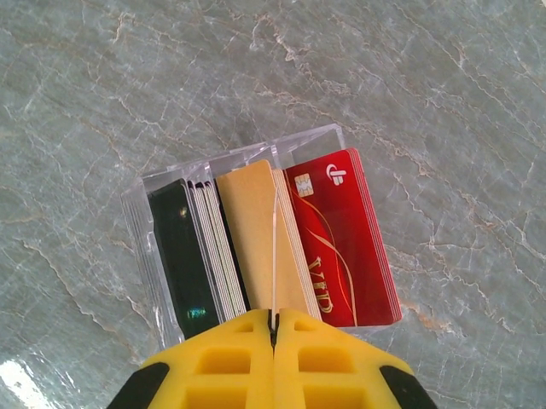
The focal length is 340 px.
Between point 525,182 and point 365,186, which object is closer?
point 365,186

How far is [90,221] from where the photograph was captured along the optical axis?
0.197 metres

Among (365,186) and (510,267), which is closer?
(365,186)

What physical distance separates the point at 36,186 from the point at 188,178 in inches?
4.02

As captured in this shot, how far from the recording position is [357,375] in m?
0.060

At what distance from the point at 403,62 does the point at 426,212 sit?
11.3cm

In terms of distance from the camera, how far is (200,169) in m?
0.161

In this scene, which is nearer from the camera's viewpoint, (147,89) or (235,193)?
(235,193)

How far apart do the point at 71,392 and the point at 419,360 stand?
0.221m

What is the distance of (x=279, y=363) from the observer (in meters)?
0.064

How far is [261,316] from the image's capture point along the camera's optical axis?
0.283 feet

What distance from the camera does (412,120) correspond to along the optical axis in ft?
0.805

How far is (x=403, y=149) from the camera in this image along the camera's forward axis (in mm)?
242

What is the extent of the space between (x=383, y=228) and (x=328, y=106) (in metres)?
0.094

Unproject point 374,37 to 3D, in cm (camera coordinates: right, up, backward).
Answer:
(7.8, 12.3, -24.5)

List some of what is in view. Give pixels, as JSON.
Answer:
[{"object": "clear box", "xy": [162, 183]}]

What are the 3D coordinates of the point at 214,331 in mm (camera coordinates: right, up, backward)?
(-13, -29, -78)

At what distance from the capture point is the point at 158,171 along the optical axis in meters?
0.206
